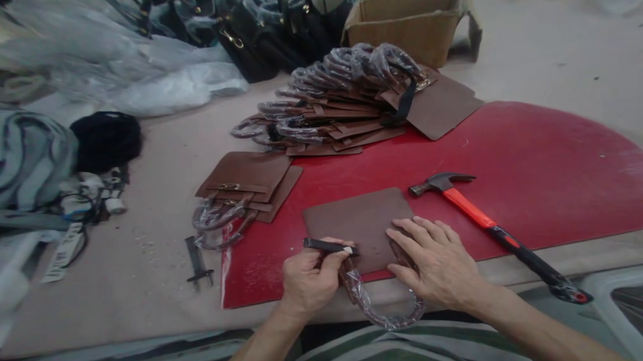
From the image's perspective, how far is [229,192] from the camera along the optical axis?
0.439 meters

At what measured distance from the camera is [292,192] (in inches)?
16.31

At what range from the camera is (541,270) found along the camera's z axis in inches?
8.59

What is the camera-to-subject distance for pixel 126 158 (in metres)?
0.684

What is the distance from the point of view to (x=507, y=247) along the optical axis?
0.814ft

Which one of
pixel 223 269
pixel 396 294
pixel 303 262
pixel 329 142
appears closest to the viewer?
pixel 303 262

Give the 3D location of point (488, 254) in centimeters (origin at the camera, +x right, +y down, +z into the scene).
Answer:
(25.2, 14.8, 26.2)

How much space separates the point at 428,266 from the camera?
23.0cm

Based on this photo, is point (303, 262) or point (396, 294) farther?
point (396, 294)

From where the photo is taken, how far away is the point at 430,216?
309 mm

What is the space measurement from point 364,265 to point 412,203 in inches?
6.14

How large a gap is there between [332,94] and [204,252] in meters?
0.559

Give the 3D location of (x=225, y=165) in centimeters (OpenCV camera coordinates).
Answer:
(-22.3, -4.5, 51.2)

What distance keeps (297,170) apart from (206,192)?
204 mm

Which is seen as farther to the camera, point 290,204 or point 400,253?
point 290,204

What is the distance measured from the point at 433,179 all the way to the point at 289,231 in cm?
28.2

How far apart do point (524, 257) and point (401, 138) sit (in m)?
0.338

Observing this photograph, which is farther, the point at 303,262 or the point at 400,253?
the point at 400,253

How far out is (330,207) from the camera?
1.212 feet

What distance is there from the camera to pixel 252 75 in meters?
0.738

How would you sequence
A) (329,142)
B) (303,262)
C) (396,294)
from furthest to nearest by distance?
(329,142) → (396,294) → (303,262)

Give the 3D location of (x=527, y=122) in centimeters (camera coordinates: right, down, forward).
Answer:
(41.1, -15.6, 36.8)

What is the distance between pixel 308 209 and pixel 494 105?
495 millimetres
